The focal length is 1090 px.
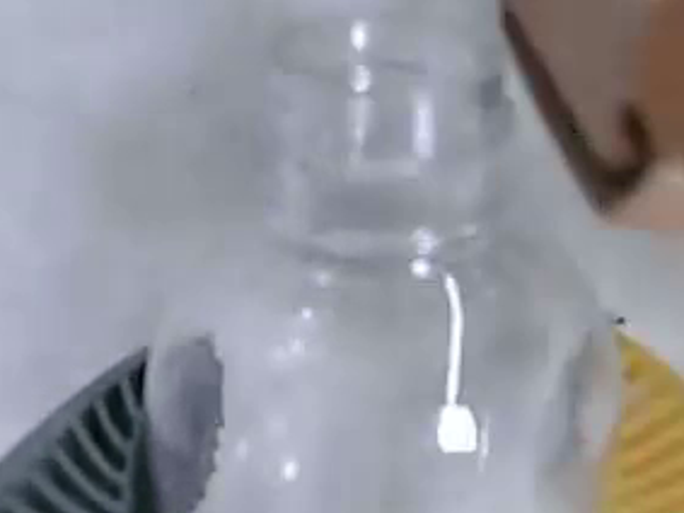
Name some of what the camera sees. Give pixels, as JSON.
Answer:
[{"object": "uncapped clear bottle", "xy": [375, 240]}]

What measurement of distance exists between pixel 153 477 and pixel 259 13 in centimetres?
5.4

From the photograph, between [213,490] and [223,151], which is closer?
[213,490]

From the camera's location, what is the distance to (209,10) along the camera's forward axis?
12.7 cm

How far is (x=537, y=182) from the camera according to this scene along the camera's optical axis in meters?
0.14

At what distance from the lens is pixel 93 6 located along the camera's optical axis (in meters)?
0.13

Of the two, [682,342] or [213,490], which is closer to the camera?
[213,490]

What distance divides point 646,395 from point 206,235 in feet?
0.19

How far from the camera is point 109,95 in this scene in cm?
13.1

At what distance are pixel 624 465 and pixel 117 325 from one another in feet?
0.22

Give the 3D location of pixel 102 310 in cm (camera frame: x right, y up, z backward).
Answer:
(-3.1, -0.7, -14.1)

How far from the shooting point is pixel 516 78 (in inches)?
5.15

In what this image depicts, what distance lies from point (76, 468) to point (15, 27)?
0.05m

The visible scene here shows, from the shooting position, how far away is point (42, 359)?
14.4 centimetres

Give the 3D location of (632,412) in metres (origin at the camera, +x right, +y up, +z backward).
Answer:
(0.030, -0.016, -0.114)

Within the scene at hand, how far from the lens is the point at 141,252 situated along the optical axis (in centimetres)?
13.8

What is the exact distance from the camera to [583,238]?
13.9 cm
